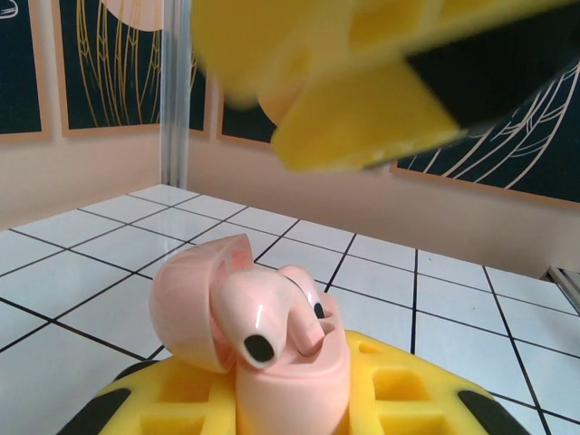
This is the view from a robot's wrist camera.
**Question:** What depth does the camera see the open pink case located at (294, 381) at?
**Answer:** 5.5 centimeters

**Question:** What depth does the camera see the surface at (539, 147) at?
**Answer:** 54.7 centimeters

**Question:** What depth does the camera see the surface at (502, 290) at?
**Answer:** 47.6 centimeters

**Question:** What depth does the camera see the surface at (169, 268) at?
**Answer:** 6.6 centimeters

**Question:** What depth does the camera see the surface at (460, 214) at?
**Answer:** 61.1 centimeters

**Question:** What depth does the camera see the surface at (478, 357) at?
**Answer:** 33.9 centimeters

